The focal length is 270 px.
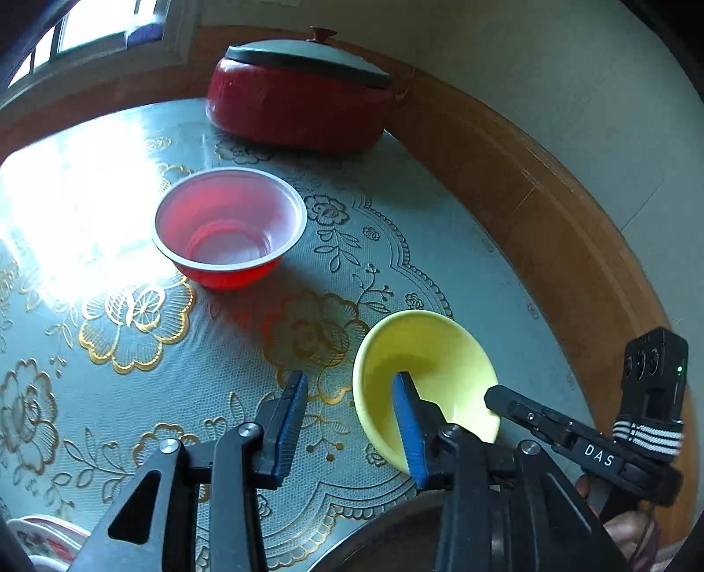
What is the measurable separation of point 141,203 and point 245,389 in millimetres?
229

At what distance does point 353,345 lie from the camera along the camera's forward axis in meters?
0.210

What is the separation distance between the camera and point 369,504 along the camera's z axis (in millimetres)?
145

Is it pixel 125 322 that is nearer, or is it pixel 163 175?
pixel 125 322

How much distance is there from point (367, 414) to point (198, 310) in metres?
0.141

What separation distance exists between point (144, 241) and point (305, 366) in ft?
0.614

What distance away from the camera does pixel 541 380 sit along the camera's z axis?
0.261 metres

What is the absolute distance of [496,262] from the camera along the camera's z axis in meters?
0.364

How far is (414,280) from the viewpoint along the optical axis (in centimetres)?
27.6

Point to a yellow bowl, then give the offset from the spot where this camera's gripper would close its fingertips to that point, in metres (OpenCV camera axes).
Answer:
(424, 365), offset (0.057, 0.011, 0.066)

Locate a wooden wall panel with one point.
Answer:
(550, 206)

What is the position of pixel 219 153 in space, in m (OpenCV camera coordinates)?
(-0.176, -0.206, 0.299)

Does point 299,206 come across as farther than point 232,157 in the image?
No

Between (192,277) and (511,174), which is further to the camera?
(511,174)

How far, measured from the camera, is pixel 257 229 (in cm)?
22.3

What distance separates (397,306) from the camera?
24.8cm

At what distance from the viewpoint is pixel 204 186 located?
0.187 meters

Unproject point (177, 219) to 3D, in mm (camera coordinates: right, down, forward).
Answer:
(-135, -68, 178)

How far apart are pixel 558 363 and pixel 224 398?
1.307 feet

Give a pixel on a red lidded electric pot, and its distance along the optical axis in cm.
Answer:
(299, 100), 27.7 cm
